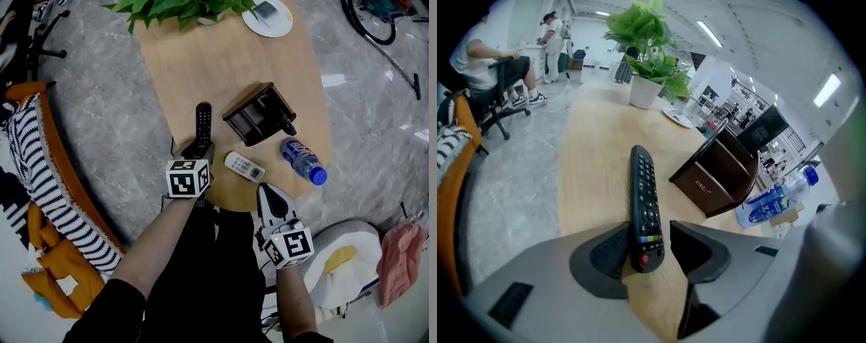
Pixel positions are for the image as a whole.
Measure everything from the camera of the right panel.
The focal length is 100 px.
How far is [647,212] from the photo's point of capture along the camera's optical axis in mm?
115

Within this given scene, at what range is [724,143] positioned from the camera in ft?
0.545

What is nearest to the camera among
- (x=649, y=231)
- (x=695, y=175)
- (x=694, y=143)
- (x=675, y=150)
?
(x=649, y=231)

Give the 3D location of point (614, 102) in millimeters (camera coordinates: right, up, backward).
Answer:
(-115, 228, -276)

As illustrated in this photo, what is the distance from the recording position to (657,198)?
147 mm

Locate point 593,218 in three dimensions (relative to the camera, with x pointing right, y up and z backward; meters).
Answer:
(-0.063, -0.050, -0.099)

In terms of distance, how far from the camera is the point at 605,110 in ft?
0.754

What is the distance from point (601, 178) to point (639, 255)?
103mm

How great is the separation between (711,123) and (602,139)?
1.523m

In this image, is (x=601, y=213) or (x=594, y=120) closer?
(x=601, y=213)

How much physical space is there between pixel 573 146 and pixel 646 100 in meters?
0.280

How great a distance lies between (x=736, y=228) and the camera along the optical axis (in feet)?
0.574

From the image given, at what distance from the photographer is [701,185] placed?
14.4 cm

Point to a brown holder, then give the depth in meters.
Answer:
(722, 175), 0.157 meters

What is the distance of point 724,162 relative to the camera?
0.145 m

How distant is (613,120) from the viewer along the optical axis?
0.216 m

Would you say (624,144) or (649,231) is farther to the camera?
(624,144)

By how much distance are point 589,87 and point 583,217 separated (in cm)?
46.5

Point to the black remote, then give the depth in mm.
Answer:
(641, 184), 123 mm

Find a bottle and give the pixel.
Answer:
(770, 202)

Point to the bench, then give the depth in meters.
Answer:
[590, 167], 0.131 meters
